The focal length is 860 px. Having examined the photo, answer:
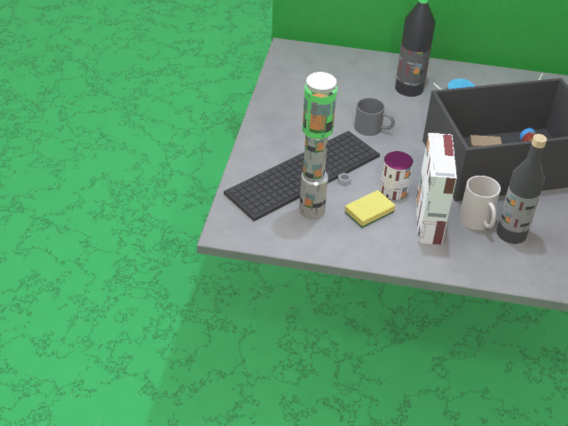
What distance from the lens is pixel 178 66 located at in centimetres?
379.4

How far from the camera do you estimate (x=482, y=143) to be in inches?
93.54

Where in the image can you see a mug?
[371, 117]

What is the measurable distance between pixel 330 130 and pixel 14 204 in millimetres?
1555

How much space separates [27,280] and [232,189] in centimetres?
98.0

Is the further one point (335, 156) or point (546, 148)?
point (335, 156)

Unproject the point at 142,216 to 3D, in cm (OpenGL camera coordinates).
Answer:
(-50.6, -1.1, -308.1)

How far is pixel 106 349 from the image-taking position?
2.639 meters

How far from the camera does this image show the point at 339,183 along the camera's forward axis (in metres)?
2.274

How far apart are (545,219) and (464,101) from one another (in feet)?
1.295

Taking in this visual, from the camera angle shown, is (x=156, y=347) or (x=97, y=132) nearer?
(x=156, y=347)

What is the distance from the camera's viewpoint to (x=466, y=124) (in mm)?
2412

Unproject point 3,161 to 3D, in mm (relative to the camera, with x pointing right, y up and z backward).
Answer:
(-1067, 197, -3277)

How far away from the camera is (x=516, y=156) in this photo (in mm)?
2182

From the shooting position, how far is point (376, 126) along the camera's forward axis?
2.420 m

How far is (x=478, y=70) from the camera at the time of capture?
2704 millimetres

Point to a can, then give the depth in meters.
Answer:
[313, 197], 2.120 meters

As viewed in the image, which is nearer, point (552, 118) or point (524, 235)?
point (524, 235)

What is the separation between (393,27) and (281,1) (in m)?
0.365
